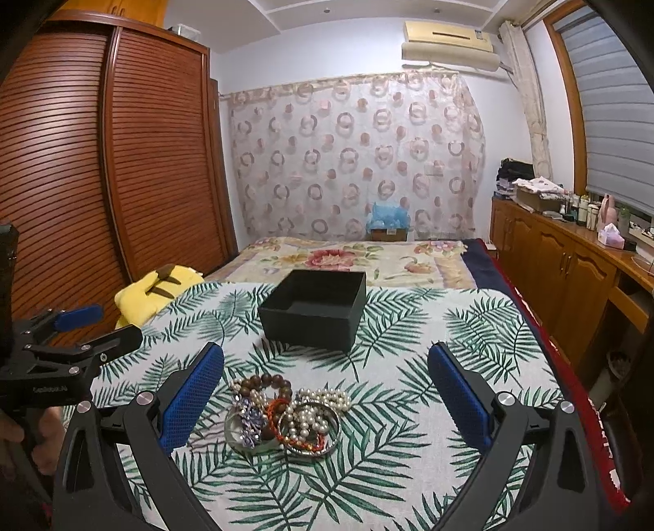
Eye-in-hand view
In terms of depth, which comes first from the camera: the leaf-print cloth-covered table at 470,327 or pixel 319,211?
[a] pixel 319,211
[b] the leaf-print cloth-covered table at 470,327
b
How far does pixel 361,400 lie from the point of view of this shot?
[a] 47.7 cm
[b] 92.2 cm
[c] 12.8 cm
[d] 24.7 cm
d
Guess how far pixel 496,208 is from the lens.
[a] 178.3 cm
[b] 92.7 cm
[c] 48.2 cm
a
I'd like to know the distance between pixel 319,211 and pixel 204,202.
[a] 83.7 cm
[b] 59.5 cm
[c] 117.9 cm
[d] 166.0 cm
c
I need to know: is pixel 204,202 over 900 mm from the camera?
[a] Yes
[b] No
a
